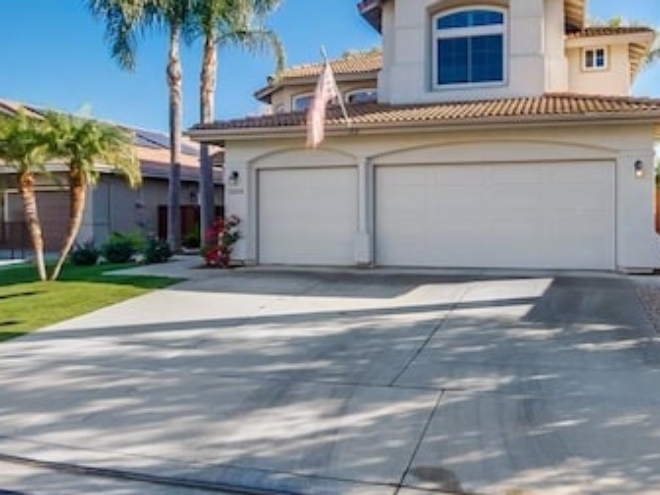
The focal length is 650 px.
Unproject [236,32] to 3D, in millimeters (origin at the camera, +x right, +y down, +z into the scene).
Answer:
(-2669, -6333, 19226)

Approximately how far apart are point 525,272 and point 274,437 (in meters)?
9.22

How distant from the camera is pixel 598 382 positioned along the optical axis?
611 centimetres

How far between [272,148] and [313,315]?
6.63 meters

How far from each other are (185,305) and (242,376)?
4397 mm

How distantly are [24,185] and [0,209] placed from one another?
14.0 metres

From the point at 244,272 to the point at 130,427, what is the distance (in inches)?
359

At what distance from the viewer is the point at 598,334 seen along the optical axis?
7.91m

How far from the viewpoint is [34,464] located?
5.25 meters

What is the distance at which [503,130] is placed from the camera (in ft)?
43.2

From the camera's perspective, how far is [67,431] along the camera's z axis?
19.2 feet

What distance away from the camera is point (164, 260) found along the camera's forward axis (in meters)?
18.4

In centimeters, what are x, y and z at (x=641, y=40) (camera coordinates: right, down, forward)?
(882, -588, 1711)

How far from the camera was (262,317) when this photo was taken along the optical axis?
989cm

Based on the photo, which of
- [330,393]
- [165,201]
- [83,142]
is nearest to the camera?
[330,393]

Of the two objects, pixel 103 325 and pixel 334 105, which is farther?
pixel 334 105

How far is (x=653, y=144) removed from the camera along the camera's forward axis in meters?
12.3

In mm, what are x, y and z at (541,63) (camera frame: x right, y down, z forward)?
(5016, -4364, 14662)

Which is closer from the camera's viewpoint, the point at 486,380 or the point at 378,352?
the point at 486,380

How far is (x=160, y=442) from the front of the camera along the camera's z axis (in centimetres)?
544

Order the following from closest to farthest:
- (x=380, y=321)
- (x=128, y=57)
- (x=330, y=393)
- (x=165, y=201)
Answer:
(x=330, y=393)
(x=380, y=321)
(x=128, y=57)
(x=165, y=201)

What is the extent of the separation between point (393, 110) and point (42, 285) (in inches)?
328

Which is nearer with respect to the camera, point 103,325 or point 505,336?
point 505,336
